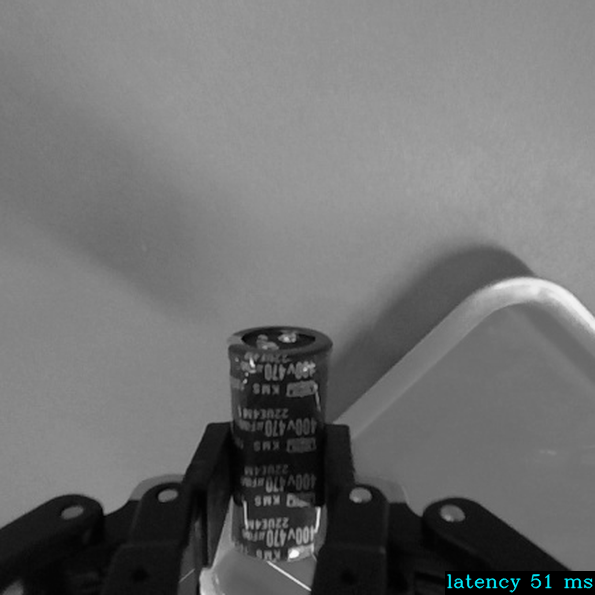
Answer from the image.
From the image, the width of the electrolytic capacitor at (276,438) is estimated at 24 millimetres.
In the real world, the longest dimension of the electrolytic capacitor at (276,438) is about 65 millimetres.
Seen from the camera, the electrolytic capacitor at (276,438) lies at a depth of 140 millimetres.
